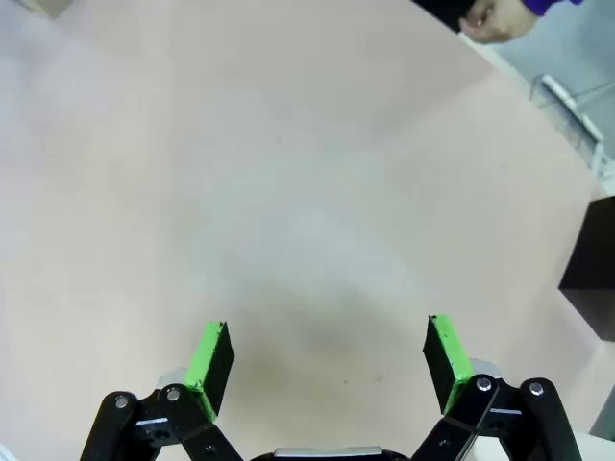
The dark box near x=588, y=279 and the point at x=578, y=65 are 189 centimeters apart.
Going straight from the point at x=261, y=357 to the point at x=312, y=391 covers 5 centimeters.
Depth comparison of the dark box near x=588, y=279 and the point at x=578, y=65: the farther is the point at x=578, y=65.
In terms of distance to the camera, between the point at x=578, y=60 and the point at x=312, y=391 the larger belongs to the point at x=578, y=60.
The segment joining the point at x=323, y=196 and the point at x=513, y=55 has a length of 170 centimeters.
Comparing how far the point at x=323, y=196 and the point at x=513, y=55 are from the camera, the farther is the point at x=513, y=55.
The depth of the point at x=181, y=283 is 24 centimeters.
